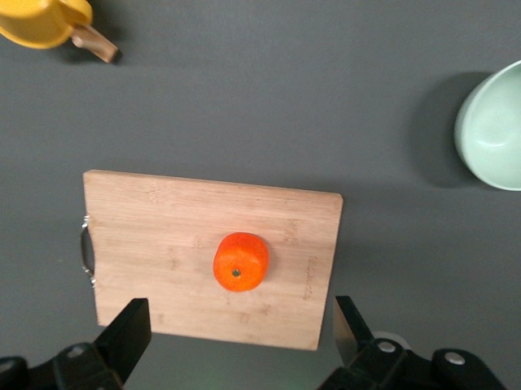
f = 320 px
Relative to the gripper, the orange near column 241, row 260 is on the left.
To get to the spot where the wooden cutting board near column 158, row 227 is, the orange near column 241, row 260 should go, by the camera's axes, 11.4 cm to the left, 3.2 cm up and 5.7 cm forward.
